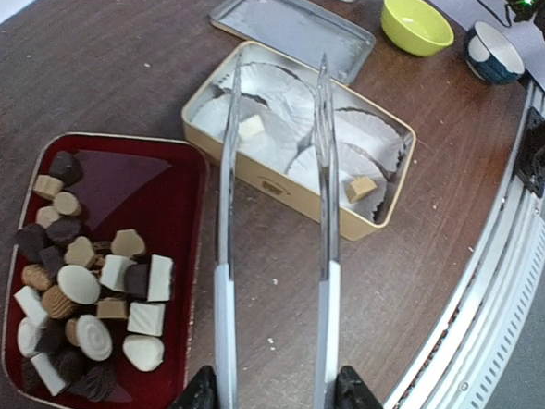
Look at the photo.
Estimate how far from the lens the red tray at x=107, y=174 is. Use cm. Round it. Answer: About 26 centimeters.
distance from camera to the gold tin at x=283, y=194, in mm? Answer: About 265 millimeters from the camera.
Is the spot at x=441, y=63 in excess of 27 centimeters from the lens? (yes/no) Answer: yes
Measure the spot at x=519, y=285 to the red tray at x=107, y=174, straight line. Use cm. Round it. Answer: I get 48 centimeters.
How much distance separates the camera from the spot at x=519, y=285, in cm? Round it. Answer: The spot at x=519, y=285 sits about 30 centimeters away.
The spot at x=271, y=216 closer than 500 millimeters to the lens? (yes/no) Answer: yes
